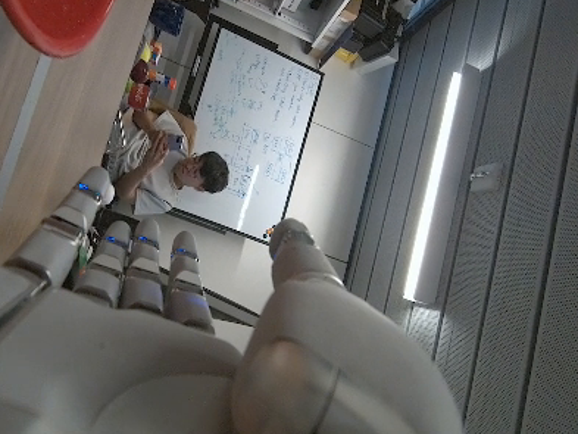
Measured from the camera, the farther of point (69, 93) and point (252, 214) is point (252, 214).
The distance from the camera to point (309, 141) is 253 cm.
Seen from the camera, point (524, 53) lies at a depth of 195 cm.
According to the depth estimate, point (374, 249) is 240 cm from the camera.
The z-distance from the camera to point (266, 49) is 223 cm.
